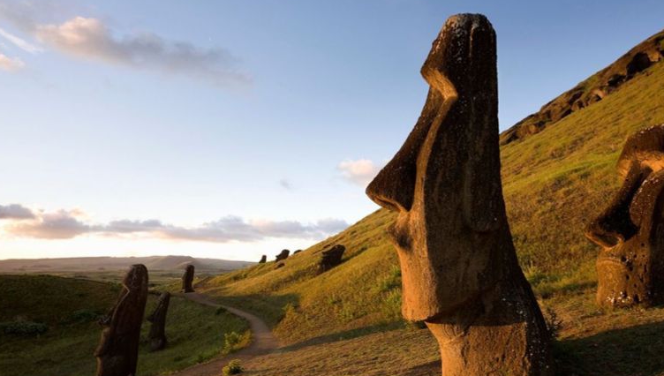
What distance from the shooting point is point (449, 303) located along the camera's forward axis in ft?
21.4

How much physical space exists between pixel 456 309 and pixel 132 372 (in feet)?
54.7

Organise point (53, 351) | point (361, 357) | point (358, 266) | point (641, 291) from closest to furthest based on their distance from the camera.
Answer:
point (641, 291), point (361, 357), point (53, 351), point (358, 266)

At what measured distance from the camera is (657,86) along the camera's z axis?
5659 cm

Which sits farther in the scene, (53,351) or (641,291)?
(53,351)

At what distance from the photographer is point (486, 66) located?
699cm

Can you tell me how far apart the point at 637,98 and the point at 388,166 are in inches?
2571

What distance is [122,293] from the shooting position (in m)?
19.8

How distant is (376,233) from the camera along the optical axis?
5496 cm

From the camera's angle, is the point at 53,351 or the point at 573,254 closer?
the point at 573,254

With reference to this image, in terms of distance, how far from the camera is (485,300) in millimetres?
6728

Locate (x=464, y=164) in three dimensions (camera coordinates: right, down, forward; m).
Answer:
(1.99, -0.35, 6.68)

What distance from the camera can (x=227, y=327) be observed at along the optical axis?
96.3 feet

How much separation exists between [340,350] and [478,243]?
968 cm

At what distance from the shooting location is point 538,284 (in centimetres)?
1592

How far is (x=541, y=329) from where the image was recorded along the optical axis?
6571mm

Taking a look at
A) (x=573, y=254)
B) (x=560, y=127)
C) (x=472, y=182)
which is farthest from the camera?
(x=560, y=127)

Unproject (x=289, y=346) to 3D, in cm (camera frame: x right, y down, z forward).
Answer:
(-182, 696, 2015)

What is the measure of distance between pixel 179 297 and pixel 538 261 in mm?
40176

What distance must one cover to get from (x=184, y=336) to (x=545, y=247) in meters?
23.7

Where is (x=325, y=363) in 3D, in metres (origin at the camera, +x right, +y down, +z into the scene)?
(-0.16, 5.07, 13.16)

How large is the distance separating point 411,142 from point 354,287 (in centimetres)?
2160

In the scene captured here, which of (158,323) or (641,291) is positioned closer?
(641,291)
